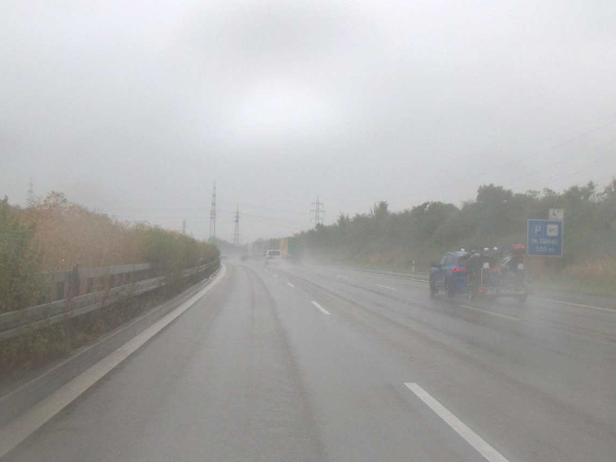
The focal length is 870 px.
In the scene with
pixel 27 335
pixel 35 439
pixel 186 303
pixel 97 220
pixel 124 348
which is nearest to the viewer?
pixel 35 439

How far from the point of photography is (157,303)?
2329 cm

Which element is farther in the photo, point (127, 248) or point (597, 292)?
point (597, 292)

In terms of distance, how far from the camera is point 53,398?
9019 mm

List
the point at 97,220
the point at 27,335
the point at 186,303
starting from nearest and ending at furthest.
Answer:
the point at 27,335
the point at 97,220
the point at 186,303

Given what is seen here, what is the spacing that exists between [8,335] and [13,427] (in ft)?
8.58

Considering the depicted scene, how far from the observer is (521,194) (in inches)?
1985

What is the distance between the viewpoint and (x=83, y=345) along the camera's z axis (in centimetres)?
1288

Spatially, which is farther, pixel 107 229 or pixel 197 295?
pixel 197 295

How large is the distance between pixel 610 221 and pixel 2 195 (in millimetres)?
44031

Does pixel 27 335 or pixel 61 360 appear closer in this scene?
pixel 27 335

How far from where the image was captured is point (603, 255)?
49.3 meters

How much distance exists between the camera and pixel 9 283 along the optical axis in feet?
32.1

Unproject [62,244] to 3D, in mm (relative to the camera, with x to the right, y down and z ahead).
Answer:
(-4067, 218, 14347)

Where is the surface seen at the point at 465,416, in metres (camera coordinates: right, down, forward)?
(1.46, 1.64, 8.12)

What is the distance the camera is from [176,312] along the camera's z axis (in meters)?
22.2

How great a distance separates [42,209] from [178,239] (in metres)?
16.4

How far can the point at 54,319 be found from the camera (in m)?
11.4

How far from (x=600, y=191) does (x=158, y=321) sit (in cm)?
3961

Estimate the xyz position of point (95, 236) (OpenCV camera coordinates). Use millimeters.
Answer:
(-4161, 105, 17014)

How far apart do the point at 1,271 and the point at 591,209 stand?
44.7 metres

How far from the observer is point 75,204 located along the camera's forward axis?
59.7 ft

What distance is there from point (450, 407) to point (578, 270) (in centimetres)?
4326
